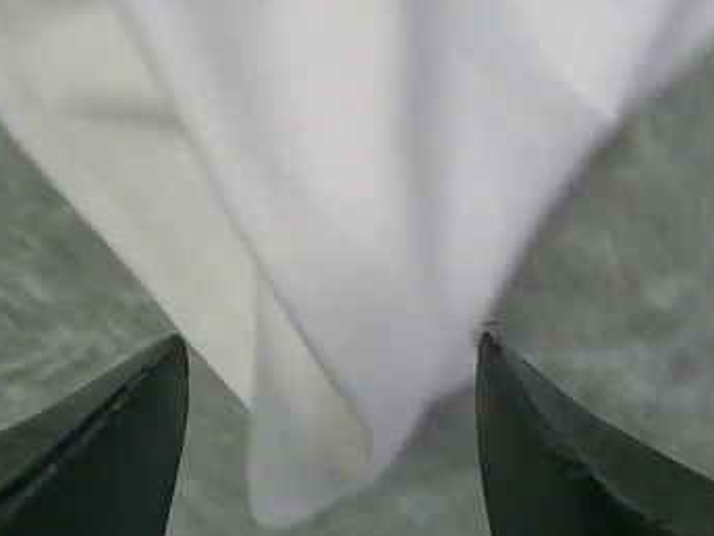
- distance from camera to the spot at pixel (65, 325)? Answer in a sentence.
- The spot at pixel (65, 325) lies at roughly 268 millimeters from the camera.
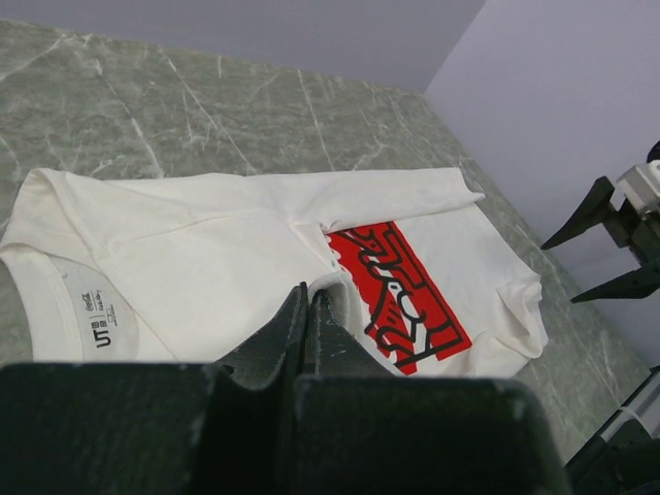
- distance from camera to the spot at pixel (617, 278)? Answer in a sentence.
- The spot at pixel (617, 278) lies at roughly 444 millimeters from the camera.
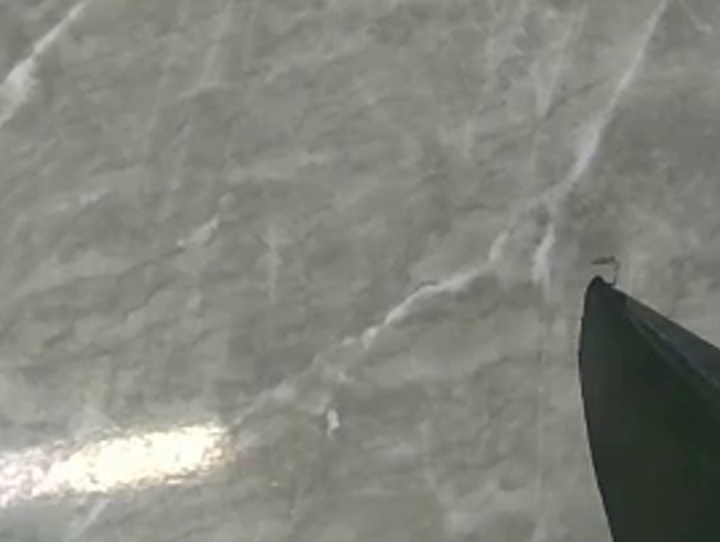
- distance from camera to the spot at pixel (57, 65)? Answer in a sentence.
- The spot at pixel (57, 65) lies at roughly 409 millimeters from the camera.
